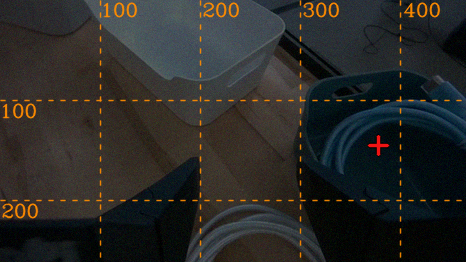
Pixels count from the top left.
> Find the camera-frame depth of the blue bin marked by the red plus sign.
27 cm
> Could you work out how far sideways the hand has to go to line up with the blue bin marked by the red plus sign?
right: 16 cm
